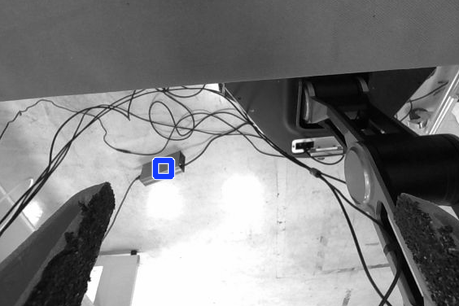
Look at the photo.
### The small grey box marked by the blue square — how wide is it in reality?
Just about 0.3 feet.

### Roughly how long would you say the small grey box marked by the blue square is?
Approximately 0.7 feet.

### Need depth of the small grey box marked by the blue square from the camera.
That's 4.6 feet.

